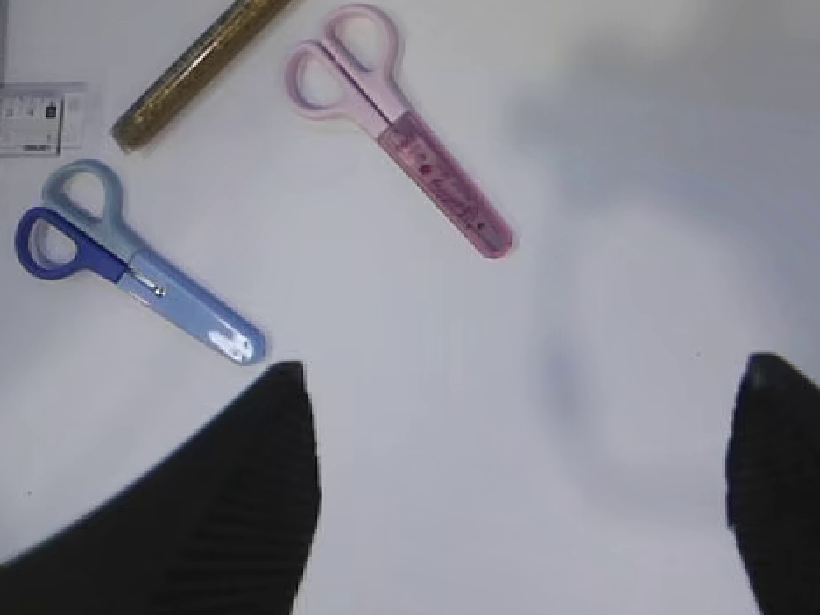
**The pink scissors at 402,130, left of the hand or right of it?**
Left

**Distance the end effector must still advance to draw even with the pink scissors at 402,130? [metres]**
0.228 m

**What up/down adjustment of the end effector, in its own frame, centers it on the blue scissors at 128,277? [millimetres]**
105 mm down

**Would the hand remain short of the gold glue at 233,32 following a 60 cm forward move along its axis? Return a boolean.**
False

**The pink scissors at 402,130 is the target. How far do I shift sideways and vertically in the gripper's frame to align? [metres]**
0.042 m to the left / 0.044 m down

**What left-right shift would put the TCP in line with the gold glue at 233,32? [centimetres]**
11.2 cm to the left

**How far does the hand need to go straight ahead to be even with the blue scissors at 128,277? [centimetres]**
22.1 cm

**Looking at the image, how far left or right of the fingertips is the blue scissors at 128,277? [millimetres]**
158 mm to the left

